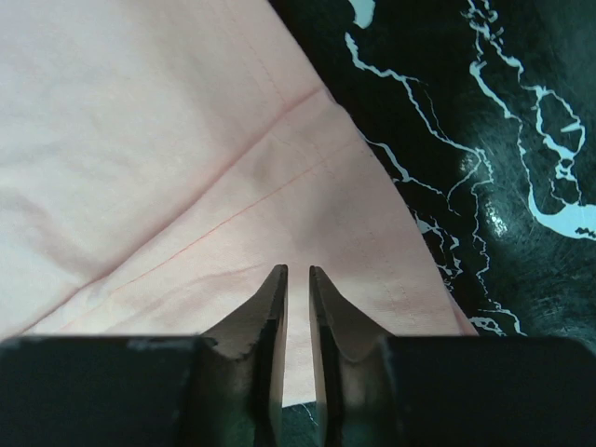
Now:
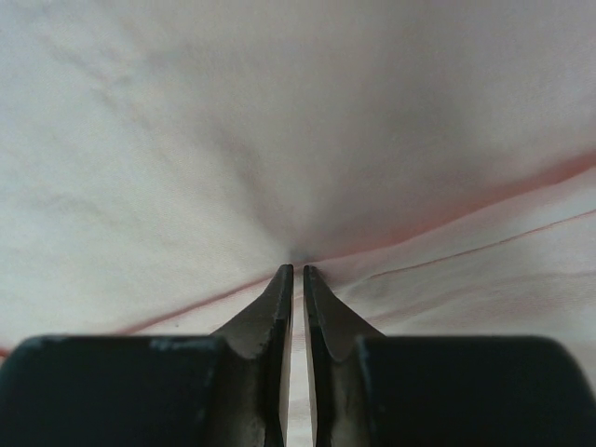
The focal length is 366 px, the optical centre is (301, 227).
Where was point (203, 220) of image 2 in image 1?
hidden
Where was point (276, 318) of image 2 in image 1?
on the gripper
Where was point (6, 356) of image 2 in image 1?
on the gripper
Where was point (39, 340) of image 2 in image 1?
on the gripper
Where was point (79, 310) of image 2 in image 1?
hidden
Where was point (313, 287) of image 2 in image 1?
on the gripper
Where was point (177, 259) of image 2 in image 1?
hidden
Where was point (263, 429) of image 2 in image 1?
on the gripper
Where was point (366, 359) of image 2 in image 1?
on the gripper
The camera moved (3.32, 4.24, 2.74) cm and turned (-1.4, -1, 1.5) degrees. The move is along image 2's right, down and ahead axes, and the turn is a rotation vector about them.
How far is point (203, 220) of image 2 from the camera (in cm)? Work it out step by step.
Same point in image 1: hidden, so can't triangulate
Depth ~ 16.1 cm
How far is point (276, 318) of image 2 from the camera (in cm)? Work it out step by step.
Same point in image 1: it moves with the camera, so can't triangulate
Depth ~ 9.3 cm
